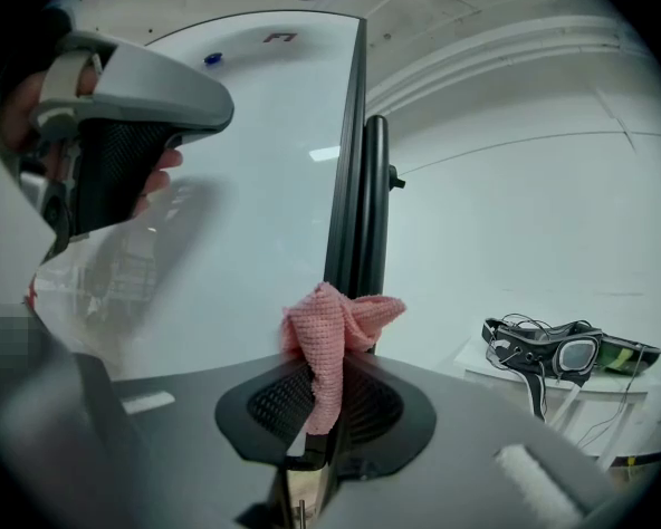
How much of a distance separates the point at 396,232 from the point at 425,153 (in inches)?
32.97

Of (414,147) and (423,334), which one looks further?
(414,147)

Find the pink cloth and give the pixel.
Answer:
(331,332)

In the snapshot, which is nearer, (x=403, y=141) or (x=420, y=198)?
(x=420, y=198)

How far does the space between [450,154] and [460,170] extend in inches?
7.90

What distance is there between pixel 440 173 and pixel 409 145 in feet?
1.86

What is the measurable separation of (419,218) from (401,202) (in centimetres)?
26.7

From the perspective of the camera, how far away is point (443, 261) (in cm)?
112.2

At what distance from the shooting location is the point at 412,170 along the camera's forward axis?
1432mm

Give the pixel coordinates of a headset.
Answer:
(557,352)

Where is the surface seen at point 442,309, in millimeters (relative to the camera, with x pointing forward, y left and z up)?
(1064, -806, -321)

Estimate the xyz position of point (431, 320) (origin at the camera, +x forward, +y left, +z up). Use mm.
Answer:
(1108, -747, -414)

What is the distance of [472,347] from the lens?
2.192ft

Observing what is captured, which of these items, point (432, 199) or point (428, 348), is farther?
point (432, 199)

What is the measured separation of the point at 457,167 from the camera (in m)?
1.09

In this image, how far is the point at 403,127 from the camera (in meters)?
1.57

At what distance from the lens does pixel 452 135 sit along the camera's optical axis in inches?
43.98

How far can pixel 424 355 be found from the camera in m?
1.09

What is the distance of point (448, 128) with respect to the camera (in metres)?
1.15
